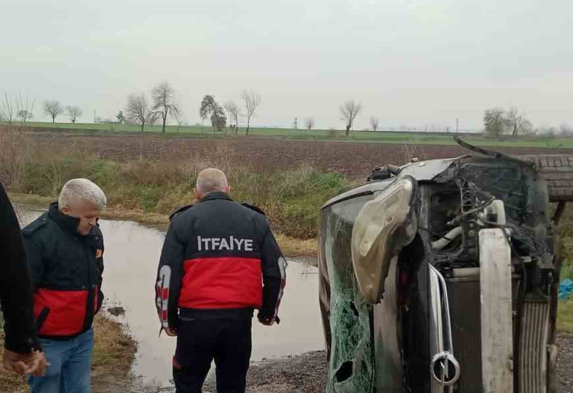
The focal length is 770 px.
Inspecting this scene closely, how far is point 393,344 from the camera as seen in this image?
384cm

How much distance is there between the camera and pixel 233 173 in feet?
67.5

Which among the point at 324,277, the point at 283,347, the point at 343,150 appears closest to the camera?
the point at 324,277

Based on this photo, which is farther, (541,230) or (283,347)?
(283,347)

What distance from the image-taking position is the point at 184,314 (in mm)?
4518

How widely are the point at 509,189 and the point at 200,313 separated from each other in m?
1.88

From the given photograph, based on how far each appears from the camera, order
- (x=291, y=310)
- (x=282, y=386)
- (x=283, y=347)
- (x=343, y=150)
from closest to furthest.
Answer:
(x=282, y=386)
(x=283, y=347)
(x=291, y=310)
(x=343, y=150)

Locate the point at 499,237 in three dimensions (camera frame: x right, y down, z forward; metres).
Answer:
(0.94, 0.18, 3.38)

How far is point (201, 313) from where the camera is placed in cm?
448

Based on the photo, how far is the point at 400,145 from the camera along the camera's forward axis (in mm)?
53196

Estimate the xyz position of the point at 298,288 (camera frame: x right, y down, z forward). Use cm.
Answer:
(18, 139, 1158)

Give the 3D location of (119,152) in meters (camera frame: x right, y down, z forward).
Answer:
(-7.74, -2.03, 35.72)

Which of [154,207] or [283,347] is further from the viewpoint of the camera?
[154,207]

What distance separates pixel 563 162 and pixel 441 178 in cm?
102

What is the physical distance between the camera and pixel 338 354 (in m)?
4.79

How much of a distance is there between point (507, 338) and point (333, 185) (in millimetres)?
15454

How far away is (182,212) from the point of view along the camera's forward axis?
4.68 meters

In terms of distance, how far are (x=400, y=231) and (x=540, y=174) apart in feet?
2.90

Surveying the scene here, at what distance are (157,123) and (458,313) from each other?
78.3 meters

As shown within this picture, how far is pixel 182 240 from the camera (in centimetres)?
453

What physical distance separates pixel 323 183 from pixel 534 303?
15389 millimetres

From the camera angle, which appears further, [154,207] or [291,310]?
[154,207]

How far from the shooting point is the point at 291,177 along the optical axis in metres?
19.5
